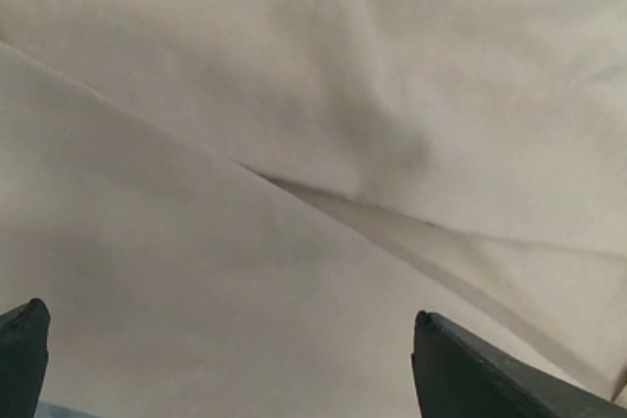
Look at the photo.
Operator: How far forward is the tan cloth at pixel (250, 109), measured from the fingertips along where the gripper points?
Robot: 8.5 cm
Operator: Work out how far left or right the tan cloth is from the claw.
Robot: Right: 0.4 cm
